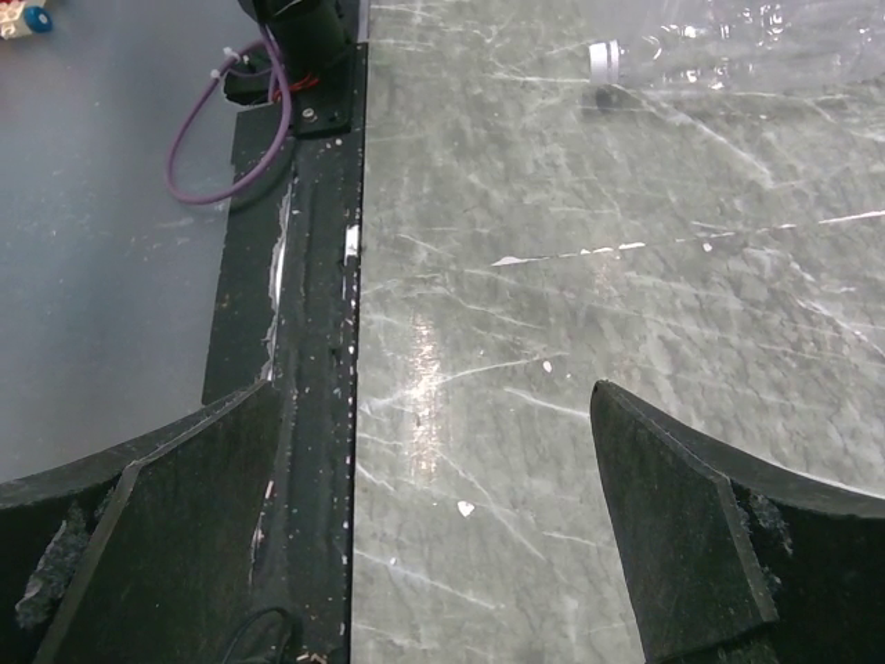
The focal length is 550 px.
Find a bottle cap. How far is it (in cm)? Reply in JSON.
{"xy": [603, 51], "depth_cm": 41.3}
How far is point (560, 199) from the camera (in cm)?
41.8
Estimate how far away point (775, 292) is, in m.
0.358
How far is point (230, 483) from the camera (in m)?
0.118
